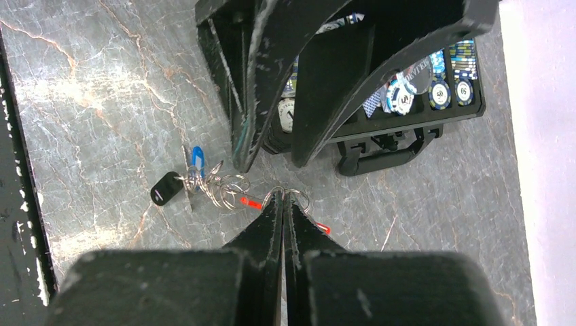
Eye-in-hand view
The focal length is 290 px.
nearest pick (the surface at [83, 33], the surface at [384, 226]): the surface at [83, 33]
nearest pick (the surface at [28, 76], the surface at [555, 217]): the surface at [28, 76]
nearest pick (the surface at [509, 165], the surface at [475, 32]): the surface at [475, 32]
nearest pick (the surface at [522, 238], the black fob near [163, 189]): the black fob near [163, 189]
